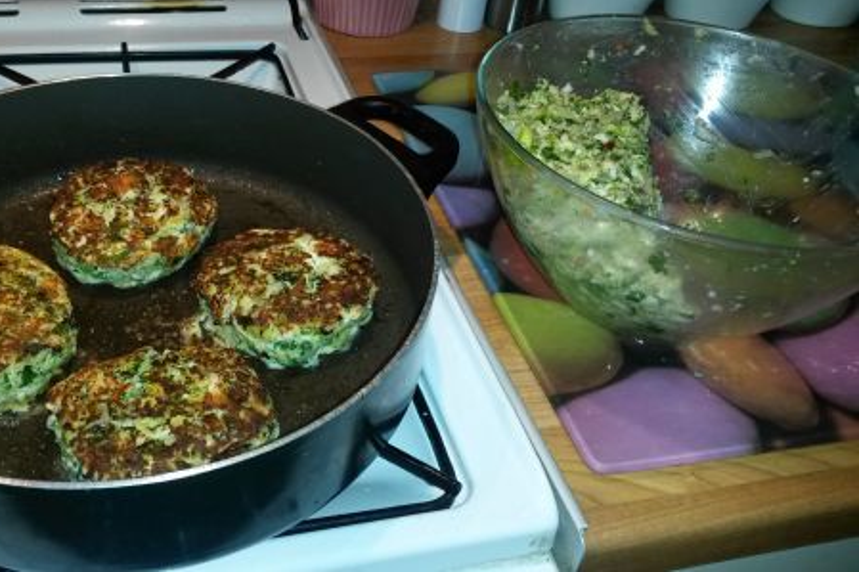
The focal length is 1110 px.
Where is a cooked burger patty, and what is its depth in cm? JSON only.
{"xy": [159, 412], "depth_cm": 46.3}
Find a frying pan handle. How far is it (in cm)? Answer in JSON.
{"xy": [414, 127], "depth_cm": 54.0}
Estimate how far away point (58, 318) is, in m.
0.52
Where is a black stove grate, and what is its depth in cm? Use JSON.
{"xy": [113, 58], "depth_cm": 66.8}
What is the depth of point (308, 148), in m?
0.60
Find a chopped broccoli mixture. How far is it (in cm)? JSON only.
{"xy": [586, 228], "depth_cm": 51.7}
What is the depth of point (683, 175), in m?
0.64
